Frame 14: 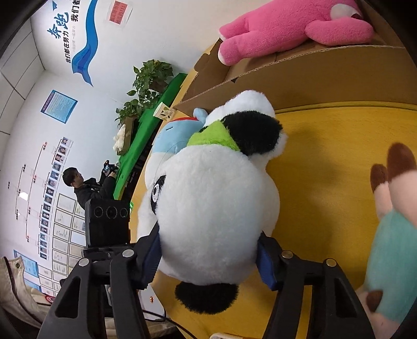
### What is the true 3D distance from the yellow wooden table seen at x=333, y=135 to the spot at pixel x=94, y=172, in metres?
2.462 meters

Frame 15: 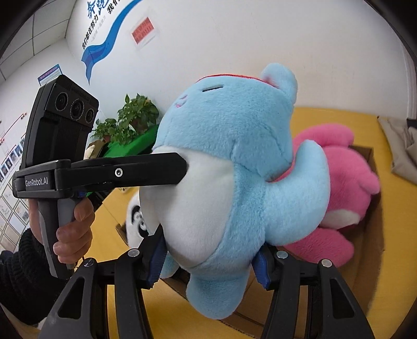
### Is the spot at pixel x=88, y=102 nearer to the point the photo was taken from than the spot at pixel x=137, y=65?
Yes

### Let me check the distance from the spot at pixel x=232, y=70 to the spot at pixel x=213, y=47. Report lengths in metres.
0.158 meters

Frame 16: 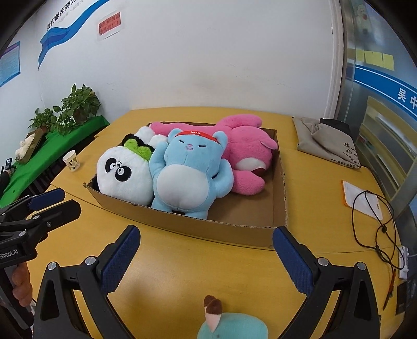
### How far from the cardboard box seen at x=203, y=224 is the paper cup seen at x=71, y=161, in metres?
0.595 meters

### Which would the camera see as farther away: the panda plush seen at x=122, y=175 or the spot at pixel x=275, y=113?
The spot at pixel x=275, y=113

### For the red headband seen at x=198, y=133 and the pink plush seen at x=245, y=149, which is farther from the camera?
The pink plush

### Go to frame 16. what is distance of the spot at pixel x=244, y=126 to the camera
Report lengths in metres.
0.396 meters

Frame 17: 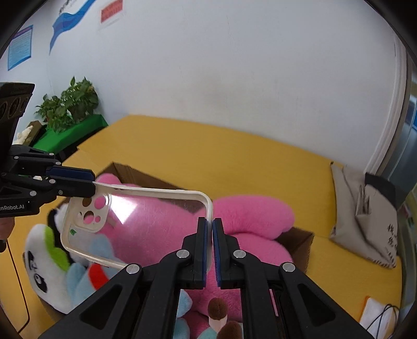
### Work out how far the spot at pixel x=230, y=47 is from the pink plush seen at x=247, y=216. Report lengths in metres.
0.552 meters

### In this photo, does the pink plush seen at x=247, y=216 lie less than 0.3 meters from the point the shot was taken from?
Yes

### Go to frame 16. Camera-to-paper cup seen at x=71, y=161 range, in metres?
0.470 meters

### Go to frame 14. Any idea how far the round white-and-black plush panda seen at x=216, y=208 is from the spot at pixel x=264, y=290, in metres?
0.123 meters

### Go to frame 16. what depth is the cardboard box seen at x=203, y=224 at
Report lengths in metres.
0.250 meters

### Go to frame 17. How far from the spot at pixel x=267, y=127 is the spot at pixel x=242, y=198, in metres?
0.456 meters

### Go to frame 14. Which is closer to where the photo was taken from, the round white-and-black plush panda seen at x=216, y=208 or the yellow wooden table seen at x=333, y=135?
The round white-and-black plush panda

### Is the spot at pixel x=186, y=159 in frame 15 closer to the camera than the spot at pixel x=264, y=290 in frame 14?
Yes

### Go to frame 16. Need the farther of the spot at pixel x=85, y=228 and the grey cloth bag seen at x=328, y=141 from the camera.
The grey cloth bag seen at x=328, y=141

